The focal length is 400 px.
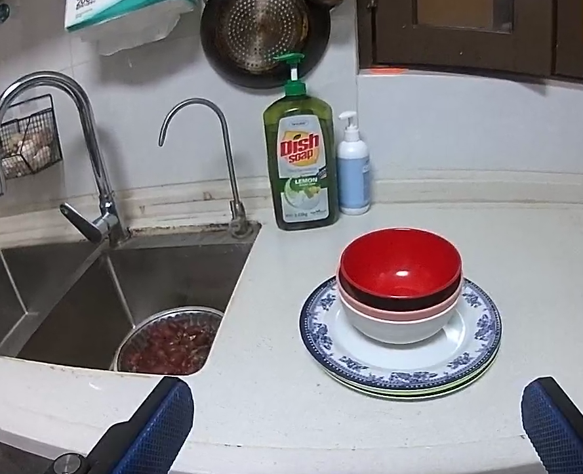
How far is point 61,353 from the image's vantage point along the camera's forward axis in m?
0.584

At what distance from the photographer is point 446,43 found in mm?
632

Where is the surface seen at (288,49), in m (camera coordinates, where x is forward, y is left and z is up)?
(0.622, 0.015, 0.311)

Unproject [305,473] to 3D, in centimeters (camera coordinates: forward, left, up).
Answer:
(28.6, -0.6, -19.0)

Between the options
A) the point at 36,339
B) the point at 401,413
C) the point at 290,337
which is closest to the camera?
the point at 401,413

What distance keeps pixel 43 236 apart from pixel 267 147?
2.079 feet

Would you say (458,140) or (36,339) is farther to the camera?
(458,140)

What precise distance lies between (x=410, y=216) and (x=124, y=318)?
61.1 cm

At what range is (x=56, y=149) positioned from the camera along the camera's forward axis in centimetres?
79.0

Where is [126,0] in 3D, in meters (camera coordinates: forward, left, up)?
(0.529, 0.278, 0.376)

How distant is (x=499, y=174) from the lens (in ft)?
2.318

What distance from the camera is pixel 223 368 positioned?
41.1cm

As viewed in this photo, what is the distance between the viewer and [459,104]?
661mm

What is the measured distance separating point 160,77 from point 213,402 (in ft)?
1.979

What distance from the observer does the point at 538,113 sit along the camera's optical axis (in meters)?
0.639

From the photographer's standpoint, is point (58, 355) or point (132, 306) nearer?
point (58, 355)

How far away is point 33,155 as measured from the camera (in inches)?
28.69

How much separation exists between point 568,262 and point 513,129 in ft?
0.969

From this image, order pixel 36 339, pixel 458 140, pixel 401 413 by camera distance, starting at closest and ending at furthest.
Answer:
pixel 401 413 → pixel 36 339 → pixel 458 140

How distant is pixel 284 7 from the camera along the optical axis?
585 millimetres

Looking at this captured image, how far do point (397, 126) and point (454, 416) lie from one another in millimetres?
534

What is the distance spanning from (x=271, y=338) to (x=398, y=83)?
49.1 cm

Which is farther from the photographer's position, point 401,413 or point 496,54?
point 496,54
